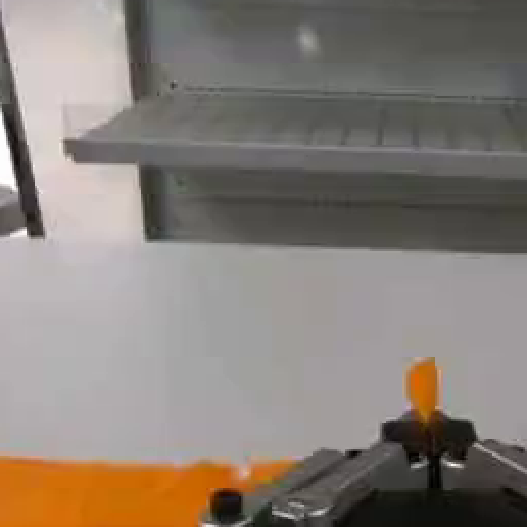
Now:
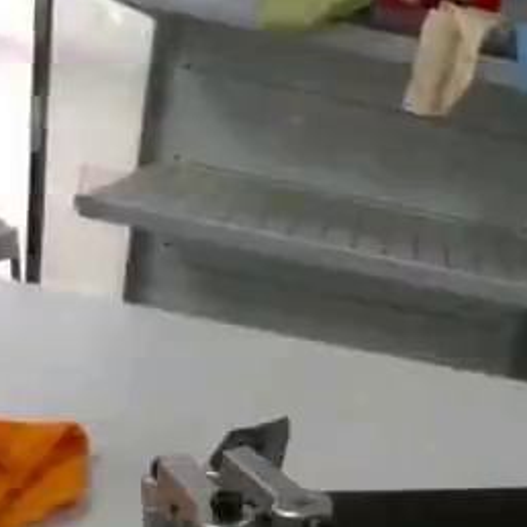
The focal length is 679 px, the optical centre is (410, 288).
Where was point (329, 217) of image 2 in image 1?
[349, 119]
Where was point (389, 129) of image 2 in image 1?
[398, 10]
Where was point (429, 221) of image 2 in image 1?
[461, 106]
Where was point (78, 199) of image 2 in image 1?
[67, 143]
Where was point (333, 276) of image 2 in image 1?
[366, 186]
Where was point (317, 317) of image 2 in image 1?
[356, 234]
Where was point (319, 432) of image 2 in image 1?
[371, 359]
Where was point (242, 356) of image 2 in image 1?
[261, 280]
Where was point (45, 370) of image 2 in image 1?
[14, 335]
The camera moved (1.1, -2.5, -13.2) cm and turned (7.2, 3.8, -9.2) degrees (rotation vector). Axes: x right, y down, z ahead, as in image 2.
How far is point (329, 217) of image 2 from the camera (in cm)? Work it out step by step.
In image 1: (349, 119)
Lens distortion: small
With the camera's turn undone = (349, 119) rotated by (-7.2, -3.8, 9.2) degrees = (326, 195)
Disparity in y = 195 - 217 = -22 px
Pixels from centre = 195 - 288 = -93 px
Depth = (focal length × move down - pixels from centre × move ahead) / disparity = (679 × (-2.5) - (-93) × (-13.2)) / (-22) = (-1697.5 - 1227.6) / (-22) = -2925.1 / (-22) = 133.0 cm
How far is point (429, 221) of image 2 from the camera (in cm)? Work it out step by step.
In image 1: (461, 106)
Lens distortion: small
With the camera's turn undone = (461, 106) rotated by (-7.2, -3.8, 9.2) degrees = (436, 202)
Disparity in y = 202 - 221 = -19 px
Pixels from centre = 202 - 288 = -86 px
Depth = (focal length × move down - pixels from centre × move ahead) / disparity = (679 × (-2.5) - (-86) × (-13.2)) / (-19) = (-1697.5 - 1135.2) / (-19) = -2832.7 / (-19) = 149.1 cm
